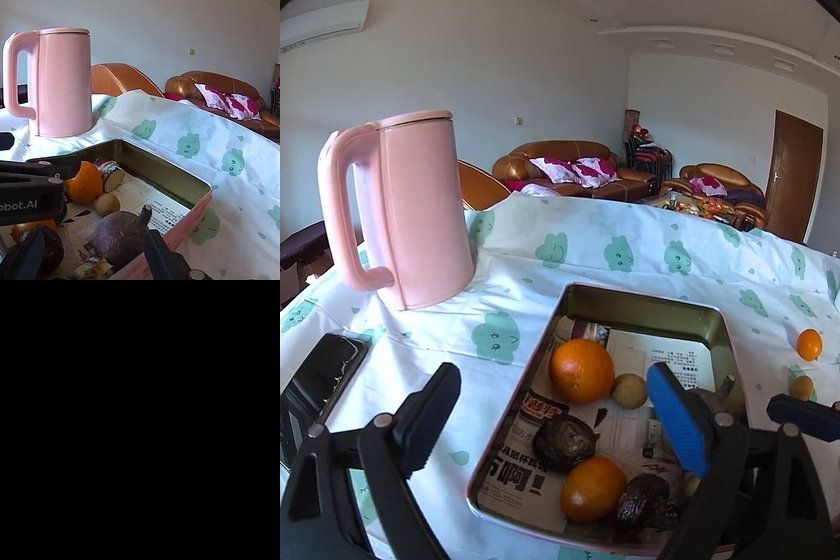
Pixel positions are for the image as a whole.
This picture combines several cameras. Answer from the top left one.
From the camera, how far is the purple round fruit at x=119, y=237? Its depth is about 134 mm.
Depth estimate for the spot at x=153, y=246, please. Around 95 mm.
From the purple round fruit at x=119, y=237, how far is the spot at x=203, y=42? Approximately 3220 mm.
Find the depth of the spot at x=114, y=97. 476 mm, roughly.
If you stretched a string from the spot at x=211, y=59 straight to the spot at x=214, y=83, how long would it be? Roughly 472 mm.
